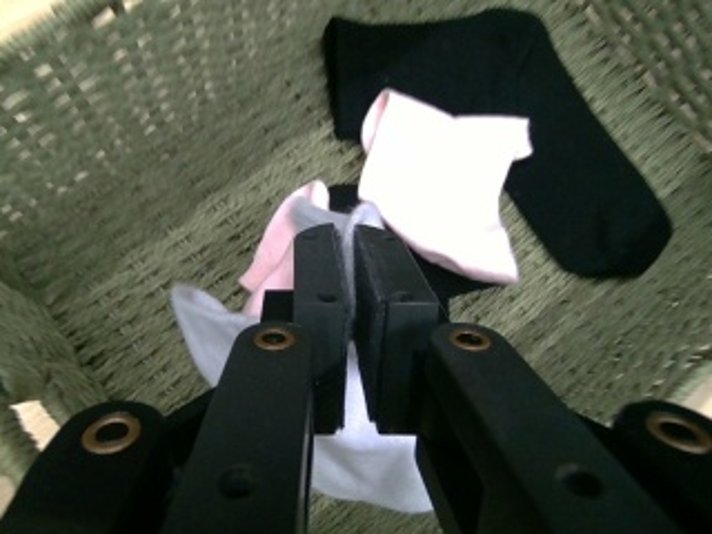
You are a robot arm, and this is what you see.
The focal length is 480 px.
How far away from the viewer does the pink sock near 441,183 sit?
about 27.2 centimeters

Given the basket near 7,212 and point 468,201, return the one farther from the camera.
point 468,201

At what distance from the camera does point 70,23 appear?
about 15.4 centimeters

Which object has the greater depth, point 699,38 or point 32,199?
point 699,38

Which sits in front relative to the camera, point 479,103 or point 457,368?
point 457,368

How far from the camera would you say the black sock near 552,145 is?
about 30.2 centimeters

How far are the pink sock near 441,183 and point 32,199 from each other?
about 21.0 centimeters

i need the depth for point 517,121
about 28.2 centimeters

